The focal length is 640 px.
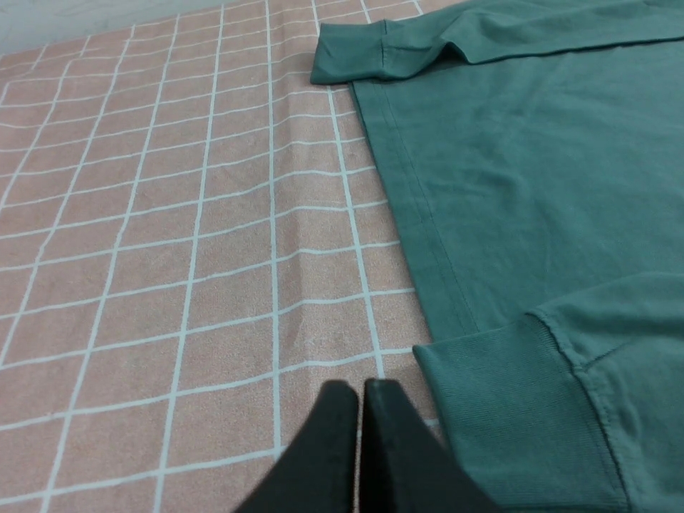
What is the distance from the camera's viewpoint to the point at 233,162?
443mm

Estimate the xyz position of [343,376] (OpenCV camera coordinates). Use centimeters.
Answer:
(0.0, 5.4, 28.5)

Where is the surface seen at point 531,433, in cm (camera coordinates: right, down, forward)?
(7.3, 6.9, 24.9)

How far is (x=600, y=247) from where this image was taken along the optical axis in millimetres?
322

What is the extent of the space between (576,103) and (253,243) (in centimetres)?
23.3

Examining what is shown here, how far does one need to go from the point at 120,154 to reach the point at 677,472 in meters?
0.407

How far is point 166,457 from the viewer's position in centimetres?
27.0

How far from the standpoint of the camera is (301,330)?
12.27 inches

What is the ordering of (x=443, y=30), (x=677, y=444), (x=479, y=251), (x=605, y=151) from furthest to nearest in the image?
(x=443, y=30) → (x=605, y=151) → (x=479, y=251) → (x=677, y=444)

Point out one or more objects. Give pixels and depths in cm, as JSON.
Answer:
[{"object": "ribbed cuff", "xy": [501, 420], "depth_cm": 25.5}]

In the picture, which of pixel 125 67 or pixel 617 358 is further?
pixel 125 67

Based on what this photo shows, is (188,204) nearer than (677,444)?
No

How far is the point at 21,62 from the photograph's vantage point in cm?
66.3

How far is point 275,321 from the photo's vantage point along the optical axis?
31.9 centimetres

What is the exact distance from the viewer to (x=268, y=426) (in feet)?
0.896

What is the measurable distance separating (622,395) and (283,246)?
19.0cm

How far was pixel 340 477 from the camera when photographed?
0.081 metres

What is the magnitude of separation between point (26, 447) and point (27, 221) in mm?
188
